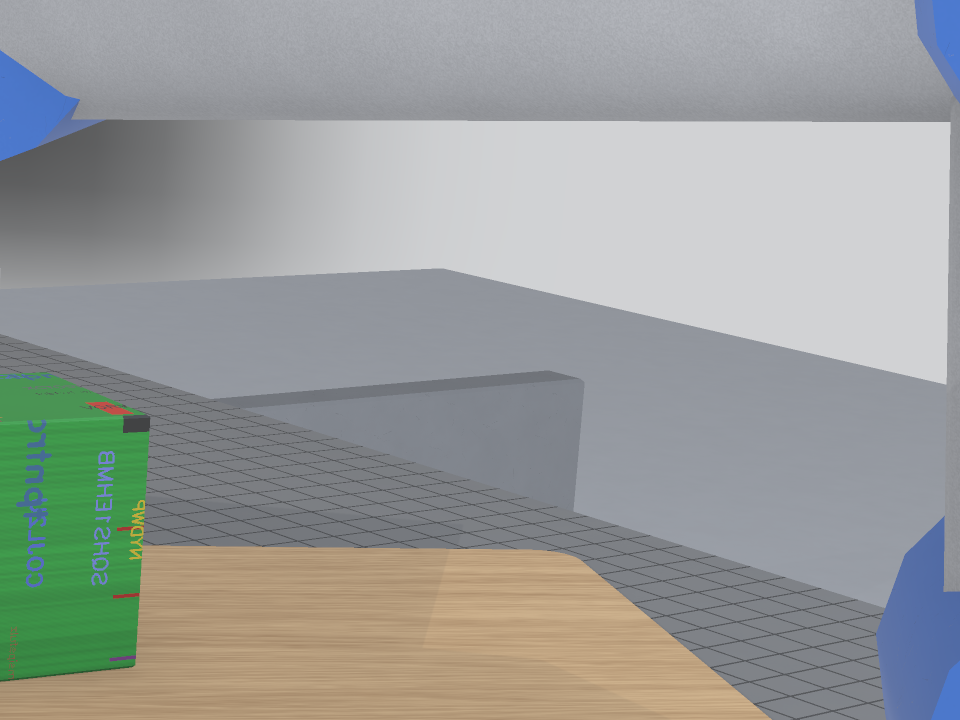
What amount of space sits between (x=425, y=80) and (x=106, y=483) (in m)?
0.296

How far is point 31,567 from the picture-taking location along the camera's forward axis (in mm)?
799

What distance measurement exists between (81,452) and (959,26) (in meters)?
0.418

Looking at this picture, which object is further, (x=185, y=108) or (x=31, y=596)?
(x=31, y=596)

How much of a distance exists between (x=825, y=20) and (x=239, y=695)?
1.262 ft

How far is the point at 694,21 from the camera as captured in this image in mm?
498

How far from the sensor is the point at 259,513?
1042 mm

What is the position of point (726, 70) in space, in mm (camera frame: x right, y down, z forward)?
(45, -53, 502)

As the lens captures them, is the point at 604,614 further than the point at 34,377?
Yes

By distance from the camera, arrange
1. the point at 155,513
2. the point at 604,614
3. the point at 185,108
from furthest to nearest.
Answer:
the point at 155,513, the point at 604,614, the point at 185,108

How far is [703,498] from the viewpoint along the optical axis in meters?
4.608

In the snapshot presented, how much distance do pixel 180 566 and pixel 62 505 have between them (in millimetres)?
152

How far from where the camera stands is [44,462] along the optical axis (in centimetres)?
79.5

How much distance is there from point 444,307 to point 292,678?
563.6 cm

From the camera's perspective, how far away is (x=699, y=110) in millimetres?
518

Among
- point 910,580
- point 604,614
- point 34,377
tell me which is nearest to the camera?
point 910,580

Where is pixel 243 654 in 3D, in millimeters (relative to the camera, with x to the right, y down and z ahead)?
(-73, 91, 849)

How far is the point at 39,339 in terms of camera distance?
5.601 meters

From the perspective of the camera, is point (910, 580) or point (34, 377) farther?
point (34, 377)

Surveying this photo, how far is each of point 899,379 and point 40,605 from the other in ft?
17.276

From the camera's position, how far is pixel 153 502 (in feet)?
3.431

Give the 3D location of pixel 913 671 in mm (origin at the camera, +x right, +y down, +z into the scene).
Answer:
(77, 56, 489)

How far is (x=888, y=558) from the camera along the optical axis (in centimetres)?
428.3
